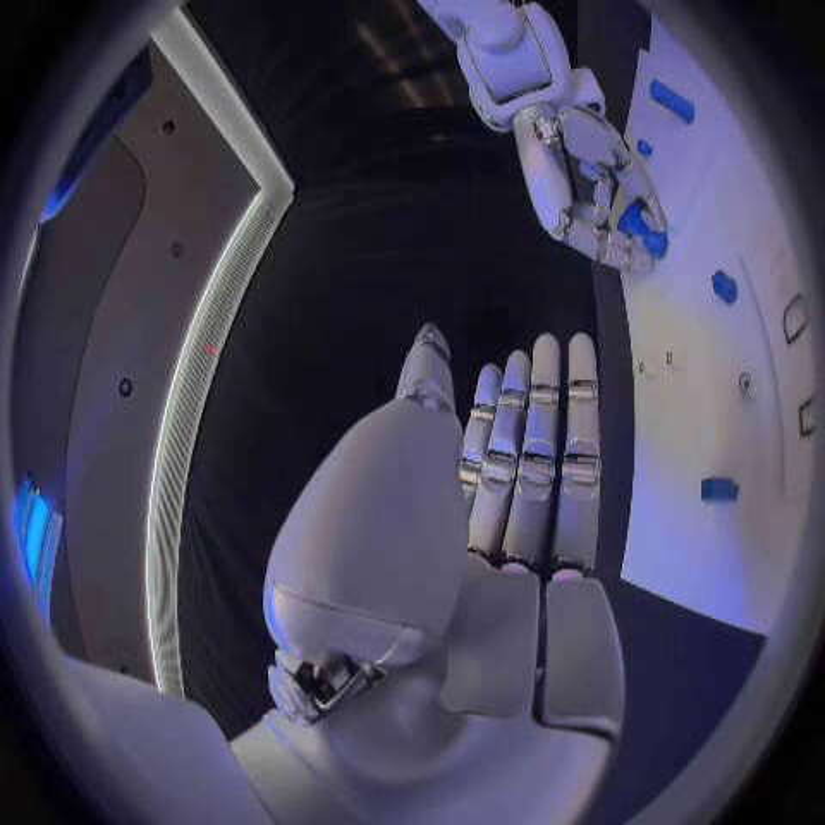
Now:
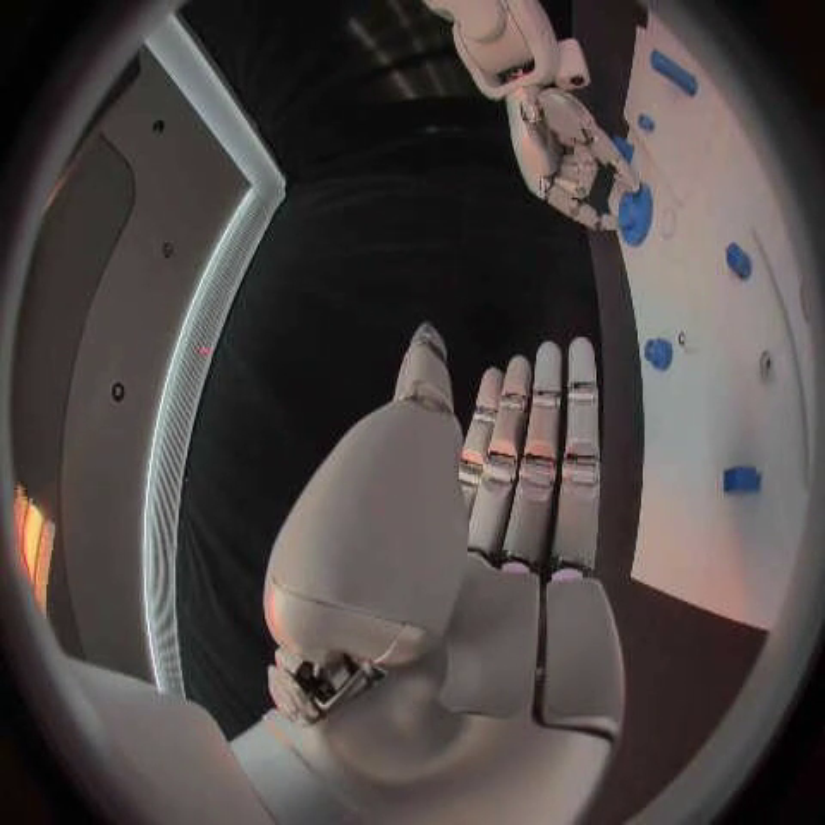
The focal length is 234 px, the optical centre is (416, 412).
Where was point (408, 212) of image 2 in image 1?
[414, 220]
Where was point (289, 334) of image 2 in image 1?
[296, 337]
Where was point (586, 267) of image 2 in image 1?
[588, 279]
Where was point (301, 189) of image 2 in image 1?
[309, 194]
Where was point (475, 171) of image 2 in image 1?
[480, 181]
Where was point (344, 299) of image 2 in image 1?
[351, 305]
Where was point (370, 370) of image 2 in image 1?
[375, 375]
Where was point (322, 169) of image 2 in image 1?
[330, 174]
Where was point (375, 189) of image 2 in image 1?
[382, 197]
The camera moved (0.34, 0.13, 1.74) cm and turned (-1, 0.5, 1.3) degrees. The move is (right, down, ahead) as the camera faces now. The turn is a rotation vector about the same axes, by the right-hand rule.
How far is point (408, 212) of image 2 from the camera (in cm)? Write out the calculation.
Match in image 1: (414, 220)
Lens distortion: too large to triangulate
Estimated depth ≈ 79.3 cm
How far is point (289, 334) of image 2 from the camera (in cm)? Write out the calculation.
Match in image 1: (296, 337)
Lens distortion: too large to triangulate
Estimated depth ≈ 82.1 cm
